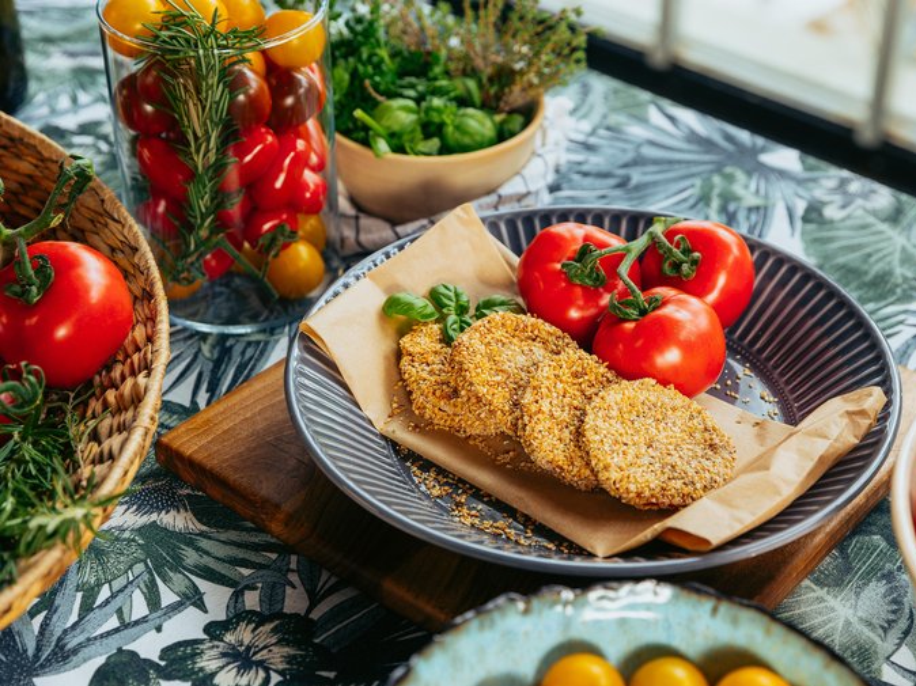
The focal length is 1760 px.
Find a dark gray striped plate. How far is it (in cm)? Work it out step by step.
Pixel: (759, 375)
Opposite edges: (318, 462), (894, 370)
Apparent span = √((894 - 318)² + (462 - 370)²) = 583 px
Physical span ≈ 28.5 cm
Distance = focal length × physical span / apparent span = 1760 × 28.5 / 583 = 86.0 cm
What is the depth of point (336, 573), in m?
0.823
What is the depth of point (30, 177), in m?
0.901
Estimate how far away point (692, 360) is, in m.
0.865
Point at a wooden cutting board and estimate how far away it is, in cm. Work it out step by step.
Pixel: (405, 564)
Opposite edges: (161, 461), (824, 553)
Apparent span = √((824 - 161)² + (553 - 461)²) = 669 px
Physical span ≈ 31.9 cm
Distance = focal length × physical span / apparent span = 1760 × 31.9 / 669 = 83.9 cm
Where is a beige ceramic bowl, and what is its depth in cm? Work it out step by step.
Pixel: (428, 174)
Opposite edges: (347, 188), (529, 158)
Apparent span = √((529 - 347)² + (188 - 158)²) = 184 px
Physical span ≈ 10.8 cm
Distance = focal length × physical span / apparent span = 1760 × 10.8 / 184 = 103.3 cm
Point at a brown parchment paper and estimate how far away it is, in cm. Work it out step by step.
Pixel: (530, 486)
Opposite edges: (314, 315), (791, 499)
Apparent span = √((791 - 314)² + (499 - 315)²) = 511 px
Physical span ≈ 24.6 cm
Distance = focal length × physical span / apparent span = 1760 × 24.6 / 511 = 84.7 cm
